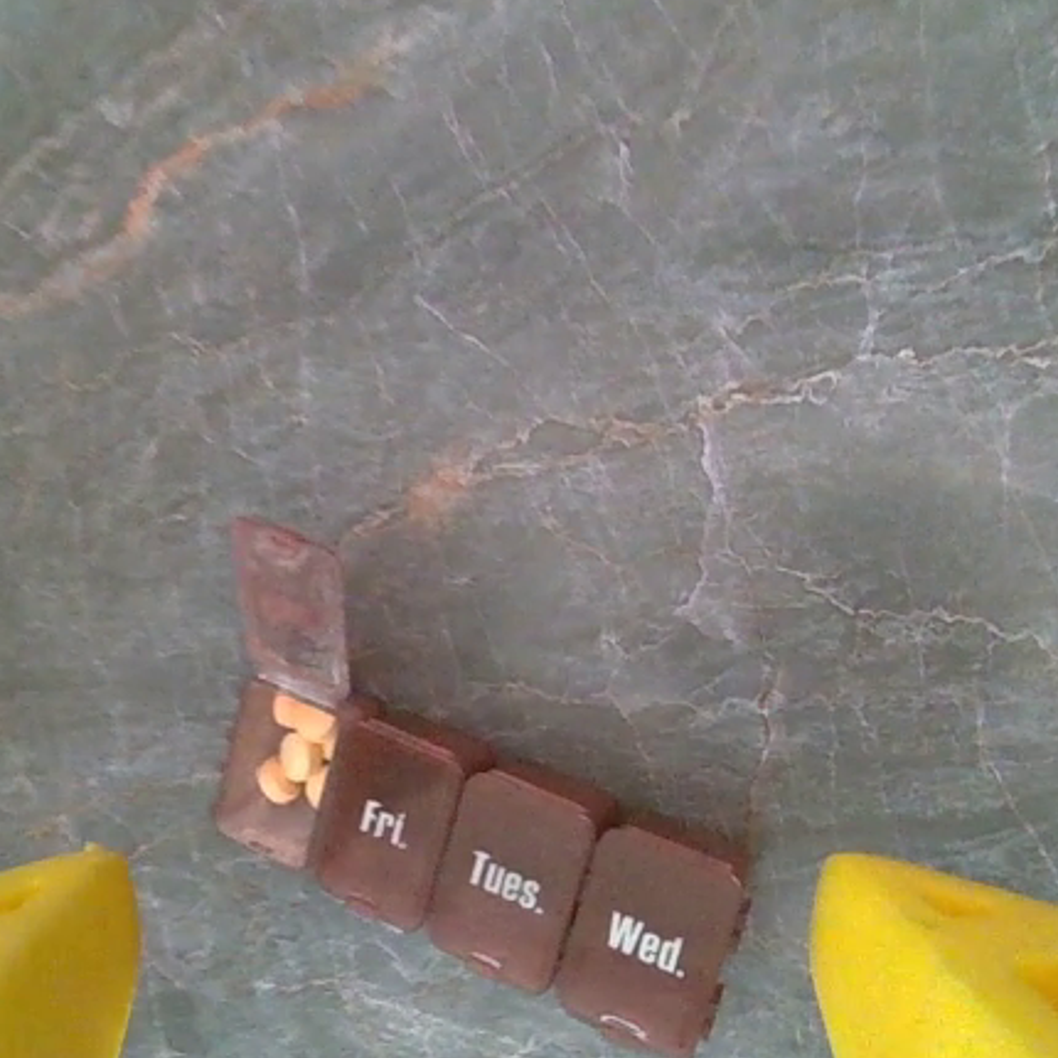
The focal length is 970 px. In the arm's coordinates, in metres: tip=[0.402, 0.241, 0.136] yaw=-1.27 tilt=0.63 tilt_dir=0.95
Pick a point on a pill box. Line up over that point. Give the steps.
Pill box: pixel (663, 909)
Going straight down, the gripper lands at: (699, 724)
Offset right in the image ~ -0.003 m
Offset up in the image ~ -0.030 m
Image right, in the arm's axes = (cos(yaw), sin(yaw)) = (cos(-1.27), sin(-1.27)) = (0.296, -0.955)
Image up, in the arm's axes = (-sin(yaw), cos(yaw)) = (0.955, 0.296)
Move = offset right * image right + offset up * image up = -0.003 * (0.296, -0.955) + (-0.030) * (0.955, 0.296) = (-0.030, -0.006) m
Goal = tip + move = (0.402, 0.241) + (-0.030, -0.006) = (0.372, 0.235) m
Length of the move = sqrt((-0.030)**2 + (-0.006)**2) = 0.031 m
Lined up before the move (within 0.02 m)? 0.031 >= 0.02, so no
